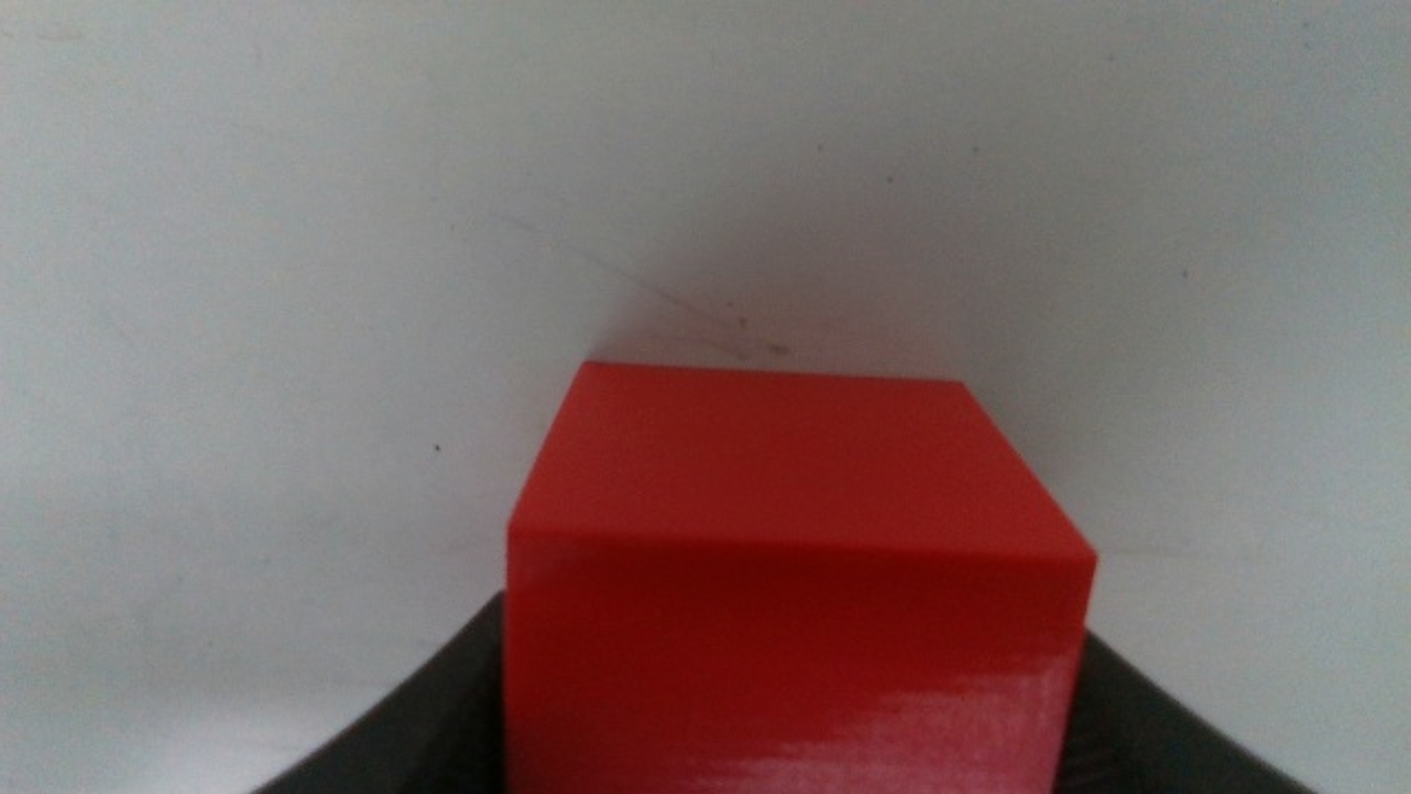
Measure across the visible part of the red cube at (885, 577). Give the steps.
Actual span ≈ 4.9 cm
Edges: (508, 577), (1092, 577)
Span in pixels = 1092 - 508 = 584 px
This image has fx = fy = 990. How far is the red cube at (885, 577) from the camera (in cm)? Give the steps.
Depth = focal length · actual span / span in pixels = 990 · 4.9 / 584 = 8.3 cm
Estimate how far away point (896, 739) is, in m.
0.086
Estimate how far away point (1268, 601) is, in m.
0.135
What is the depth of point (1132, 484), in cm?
13.0
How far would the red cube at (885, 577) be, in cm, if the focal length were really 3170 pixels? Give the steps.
Depth = focal length · actual span / span in pixels = 3170 · 4.9 / 584 = 26.6 cm
